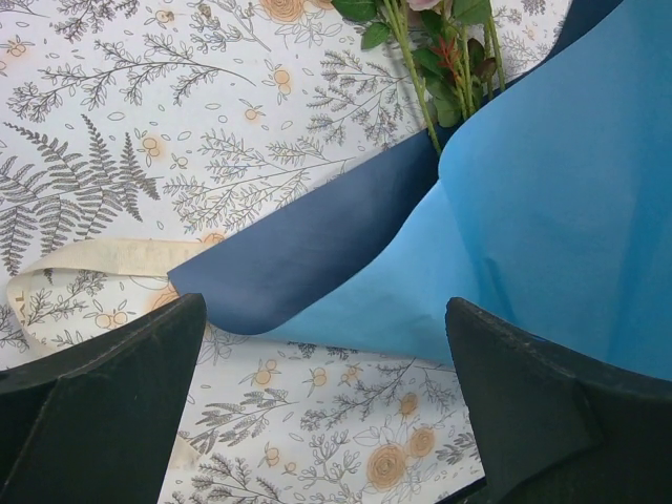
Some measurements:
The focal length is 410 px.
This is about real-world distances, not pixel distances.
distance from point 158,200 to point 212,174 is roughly 4.3 cm
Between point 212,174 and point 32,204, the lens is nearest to point 32,204.
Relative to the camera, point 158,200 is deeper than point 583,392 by 21.8 cm.
